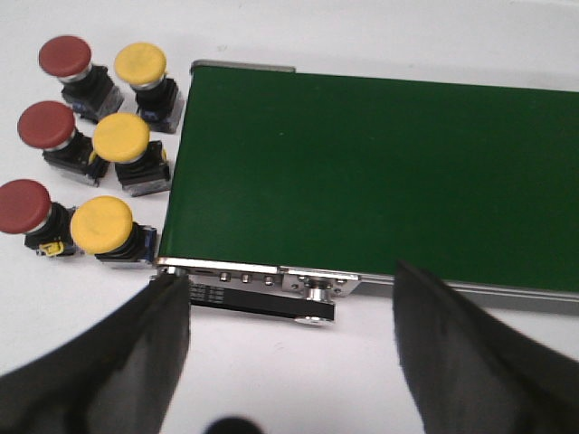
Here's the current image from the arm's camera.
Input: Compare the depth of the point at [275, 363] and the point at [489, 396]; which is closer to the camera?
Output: the point at [489, 396]
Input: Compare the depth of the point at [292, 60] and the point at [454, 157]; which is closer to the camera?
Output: the point at [454, 157]
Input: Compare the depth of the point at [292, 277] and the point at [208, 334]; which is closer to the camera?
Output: the point at [292, 277]
